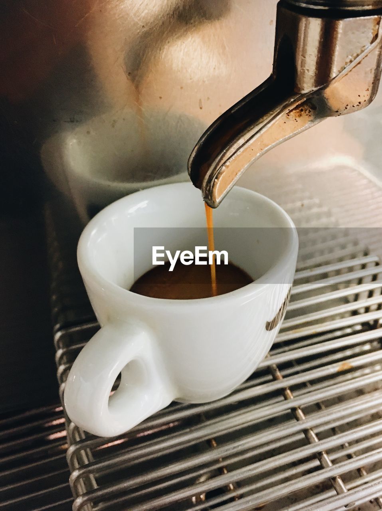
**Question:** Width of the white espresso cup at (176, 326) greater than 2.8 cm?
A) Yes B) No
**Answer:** A

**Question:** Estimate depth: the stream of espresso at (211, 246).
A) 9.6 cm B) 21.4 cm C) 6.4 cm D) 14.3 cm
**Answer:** B

